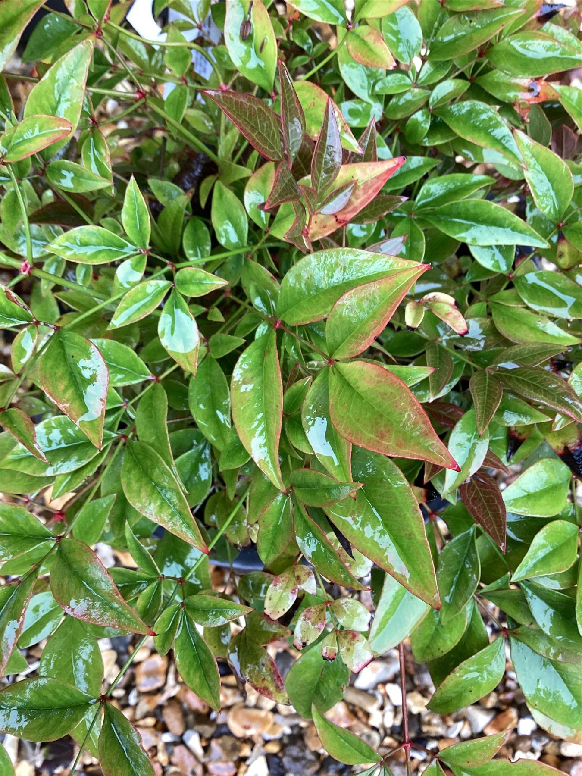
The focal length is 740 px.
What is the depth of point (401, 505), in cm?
22.0
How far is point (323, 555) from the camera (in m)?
0.254
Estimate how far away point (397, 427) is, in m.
0.201
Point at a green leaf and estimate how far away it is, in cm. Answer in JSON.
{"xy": [260, 403], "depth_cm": 23.6}
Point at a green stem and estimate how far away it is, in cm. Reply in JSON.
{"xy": [23, 213], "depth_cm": 23.1}
